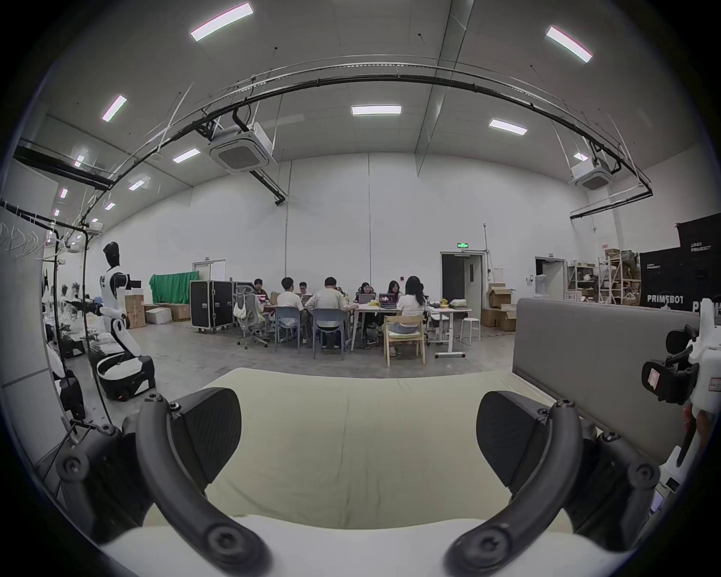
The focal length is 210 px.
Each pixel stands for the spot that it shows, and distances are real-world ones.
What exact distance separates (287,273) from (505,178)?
26.838 feet

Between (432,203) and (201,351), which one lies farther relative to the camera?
(432,203)

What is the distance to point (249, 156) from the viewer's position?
2823 millimetres

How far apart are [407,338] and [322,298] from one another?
139.3 centimetres

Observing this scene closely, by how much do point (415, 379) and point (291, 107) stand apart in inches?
233.82

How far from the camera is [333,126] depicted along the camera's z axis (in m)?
4.704

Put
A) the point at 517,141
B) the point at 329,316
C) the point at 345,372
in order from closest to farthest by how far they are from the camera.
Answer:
the point at 345,372 → the point at 329,316 → the point at 517,141

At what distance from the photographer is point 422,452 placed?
1.978 feet

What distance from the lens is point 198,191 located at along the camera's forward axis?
6.401 meters

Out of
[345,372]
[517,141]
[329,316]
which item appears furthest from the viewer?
[517,141]

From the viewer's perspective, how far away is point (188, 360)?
2487 millimetres

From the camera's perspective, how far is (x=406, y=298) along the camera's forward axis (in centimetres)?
285.4

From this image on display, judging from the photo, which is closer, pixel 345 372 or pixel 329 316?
pixel 345 372

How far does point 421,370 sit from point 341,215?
16.481ft

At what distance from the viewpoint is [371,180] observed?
20.006 feet

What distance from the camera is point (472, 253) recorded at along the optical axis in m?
5.957

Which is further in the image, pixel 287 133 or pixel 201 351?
pixel 287 133

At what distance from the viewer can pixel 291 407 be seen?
3.036 ft

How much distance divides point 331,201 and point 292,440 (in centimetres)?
644.7

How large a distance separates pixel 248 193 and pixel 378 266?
5.200m

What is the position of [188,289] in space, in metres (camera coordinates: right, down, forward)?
(-6.389, 0.010, 6.271)

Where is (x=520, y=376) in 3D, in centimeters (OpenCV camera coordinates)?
(106.6, 58.1, 108.5)

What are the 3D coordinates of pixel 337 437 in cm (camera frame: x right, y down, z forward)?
(-9.4, 58.9, 71.3)
